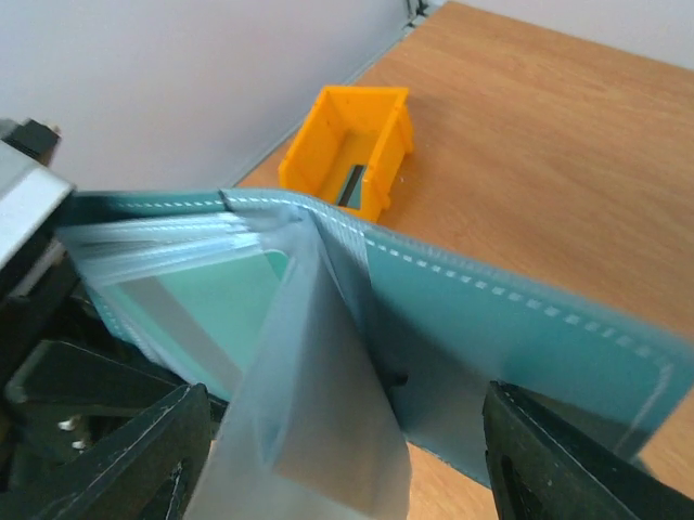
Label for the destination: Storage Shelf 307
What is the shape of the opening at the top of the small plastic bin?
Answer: The opening is roughly rectangular.
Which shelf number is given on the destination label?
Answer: Shelf 307
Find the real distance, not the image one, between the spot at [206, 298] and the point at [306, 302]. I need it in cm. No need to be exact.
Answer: I get 4 cm.
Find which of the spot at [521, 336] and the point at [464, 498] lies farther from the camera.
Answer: the point at [464, 498]
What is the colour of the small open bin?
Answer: The small open bin is yellow-orange.
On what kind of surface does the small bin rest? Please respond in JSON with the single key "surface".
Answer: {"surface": "wood-grain tabletop"}
